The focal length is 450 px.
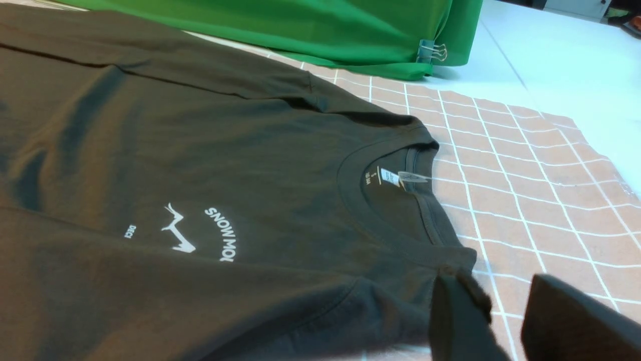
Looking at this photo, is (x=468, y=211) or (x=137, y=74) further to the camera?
(x=137, y=74)

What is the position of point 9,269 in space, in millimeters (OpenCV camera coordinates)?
(-186, 47, 264)

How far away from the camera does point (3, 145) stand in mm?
359

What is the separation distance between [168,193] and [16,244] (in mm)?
105

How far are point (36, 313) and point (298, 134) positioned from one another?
0.924 ft

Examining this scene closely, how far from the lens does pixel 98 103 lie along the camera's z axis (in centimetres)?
43.9

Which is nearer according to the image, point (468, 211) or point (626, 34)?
point (468, 211)

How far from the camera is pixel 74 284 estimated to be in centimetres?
26.3

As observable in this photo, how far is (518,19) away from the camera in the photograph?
113.0 cm

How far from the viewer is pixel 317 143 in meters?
0.457

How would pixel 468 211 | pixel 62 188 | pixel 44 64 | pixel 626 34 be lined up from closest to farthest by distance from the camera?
pixel 62 188 → pixel 468 211 → pixel 44 64 → pixel 626 34

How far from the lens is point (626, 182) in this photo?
19.75 inches

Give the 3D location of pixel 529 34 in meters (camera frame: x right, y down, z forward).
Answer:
(0.444, -0.344, 1.017)

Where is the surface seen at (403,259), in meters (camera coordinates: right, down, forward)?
(0.056, 0.053, 0.342)

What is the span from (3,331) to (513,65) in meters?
0.808

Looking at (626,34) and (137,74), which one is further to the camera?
(626,34)

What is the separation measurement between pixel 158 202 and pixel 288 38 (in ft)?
1.238

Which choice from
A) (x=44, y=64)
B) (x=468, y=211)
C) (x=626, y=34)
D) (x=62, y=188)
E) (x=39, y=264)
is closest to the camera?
(x=39, y=264)

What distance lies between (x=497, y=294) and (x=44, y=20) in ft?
1.967

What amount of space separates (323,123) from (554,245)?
0.253 meters

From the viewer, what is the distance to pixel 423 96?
0.615m

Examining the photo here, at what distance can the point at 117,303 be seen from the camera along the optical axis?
26.2cm

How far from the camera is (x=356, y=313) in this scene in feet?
0.923
